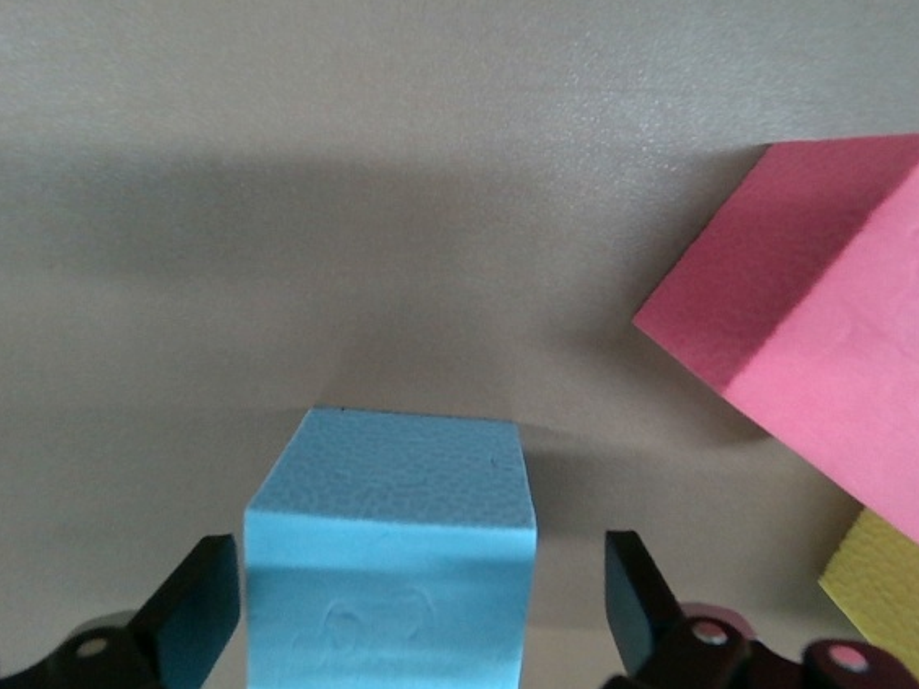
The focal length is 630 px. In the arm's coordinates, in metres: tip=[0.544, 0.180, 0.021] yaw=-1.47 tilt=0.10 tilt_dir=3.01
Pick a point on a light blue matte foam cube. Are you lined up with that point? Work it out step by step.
Light blue matte foam cube: pixel (391, 520)
Going straight down, the gripper lands at: (421, 544)
Error right in the picture ≈ -0.004 m
Error up in the picture ≈ 0.024 m
Picture right, in the arm's axes = (cos(yaw), sin(yaw)) = (cos(-1.47), sin(-1.47)) = (0.101, -0.995)
Picture up, in the arm's axes = (-sin(yaw), cos(yaw)) = (0.995, 0.101)
Move = error right × picture right + error up × picture up = -0.004 × (0.101, -0.995) + 0.024 × (0.995, 0.101) = (0.023, 0.006) m
Target = tip + move = (0.544, 0.180) + (0.023, 0.006) = (0.567, 0.186) m
Length of the move = √(0.023² + 0.006²) = 0.024 m
Lined up (within 0.02 m)? 0.024 ≥ 0.02, so no
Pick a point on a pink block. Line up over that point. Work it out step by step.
Pink block: pixel (823, 300)
Going straight down, the gripper lands at: (421, 544)
Error right in the picture ≈ 0.078 m
Error up in the picture ≈ 0.070 m
Picture right, in the arm's axes = (cos(yaw), sin(yaw)) = (cos(-1.47), sin(-1.47)) = (0.101, -0.995)
Picture up, in the arm's axes = (-sin(yaw), cos(yaw)) = (0.995, 0.101)
Move = error right × picture right + error up × picture up = 0.078 × (0.101, -0.995) + 0.070 × (0.995, 0.101) = (0.078, -0.071) m
Target = tip + move = (0.544, 0.180) + (0.078, -0.071) = (0.622, 0.109) m
Length of the move = √(0.078² + (-0.071)²) = 0.105 m
Lined up to begin with (within 0.02 m)? 0.105 ≥ 0.02, so no
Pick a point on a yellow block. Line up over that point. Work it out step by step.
Yellow block: pixel (910, 598)
Going straight down, the gripper lands at: (421, 544)
Error right in the picture ≈ 0.129 m
Error up in the picture ≈ -0.017 m
Picture right, in the arm's axes = (cos(yaw), sin(yaw)) = (cos(-1.47), sin(-1.47)) = (0.101, -0.995)
Picture up, in the arm's axes = (-sin(yaw), cos(yaw)) = (0.995, 0.101)
Move = error right × picture right + error up × picture up = 0.129 × (0.101, -0.995) + (-0.017) × (0.995, 0.101) = (-0.004, -0.130) m
Target = tip + move = (0.544, 0.180) + (-0.004, -0.130) = (0.540, 0.050) m
Length of the move = √((-0.004)² + (-0.130)²) = 0.130 m
Lined up to begin with (within 0.02 m)? 0.130 ≥ 0.02, so no
